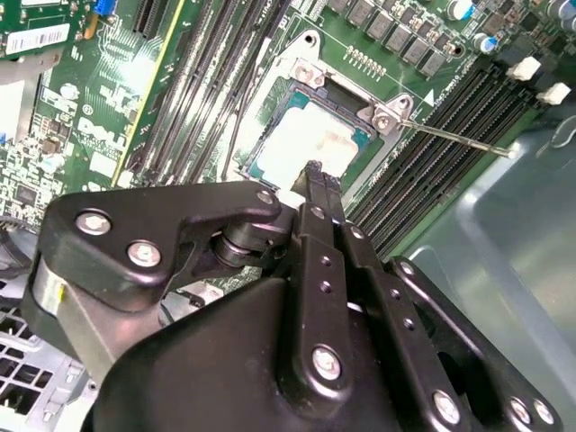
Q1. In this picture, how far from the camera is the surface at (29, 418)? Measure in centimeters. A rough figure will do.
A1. It's about 21 cm away.

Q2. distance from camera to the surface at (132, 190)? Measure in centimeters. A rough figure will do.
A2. It's 8 cm away.

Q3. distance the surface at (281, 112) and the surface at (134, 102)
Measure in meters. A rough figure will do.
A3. They're about 0.08 m apart.

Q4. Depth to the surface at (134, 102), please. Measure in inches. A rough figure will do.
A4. I'd say 7 in.

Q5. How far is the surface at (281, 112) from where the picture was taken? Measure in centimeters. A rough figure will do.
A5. Roughly 18 cm.

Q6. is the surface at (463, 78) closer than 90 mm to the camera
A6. no

